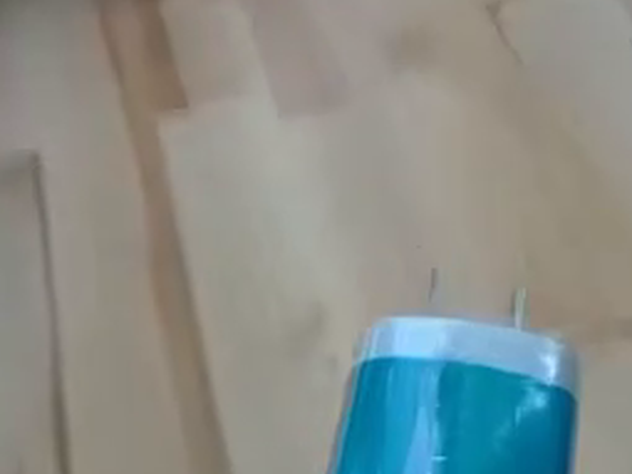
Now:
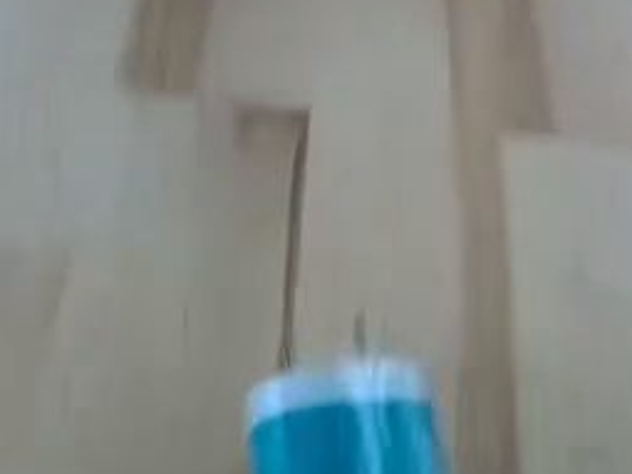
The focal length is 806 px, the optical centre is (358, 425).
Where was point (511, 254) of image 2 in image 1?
[172, 182]
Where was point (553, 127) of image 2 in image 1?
[188, 103]
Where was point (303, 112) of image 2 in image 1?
[34, 157]
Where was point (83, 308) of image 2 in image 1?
out of view
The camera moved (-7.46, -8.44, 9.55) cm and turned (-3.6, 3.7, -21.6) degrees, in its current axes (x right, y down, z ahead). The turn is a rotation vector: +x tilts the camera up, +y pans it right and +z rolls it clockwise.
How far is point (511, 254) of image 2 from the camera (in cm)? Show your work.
Match in image 1: (172, 182)
Lens distortion: small
Corrected for the turn = (172, 182) rotated by (3.6, -3.7, 21.6) degrees = (229, 59)
Shift in x = 229 - 511 = -282 px
Pixels from centre = 229 - 358 = -129 px
Depth = (focal length · move right - pixels from centre · move ahead) / shift = (806 · (-7.46) - (-129) · 9.55) / (-282) = (-6012.76 - (-1231.95)) / (-282) = -4780.81 / (-282) = 17.0 cm
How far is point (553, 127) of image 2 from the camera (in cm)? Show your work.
Match in image 1: (188, 103)
Lens distortion: small
Corrected for the turn = (188, 103) rotated by (3.6, -3.7, 21.6) degrees = (275, -12)
Shift in x = 275 - 553 = -278 px
Pixels from centre = 275 - 358 = -83 px
Depth = (focal length · move right - pixels from centre · move ahead) / shift = (806 · (-7.46) - (-83) · 9.55) / (-278) = (-6012.76 - (-792.65)) / (-278) = -5220.11 / (-278) = 18.8 cm
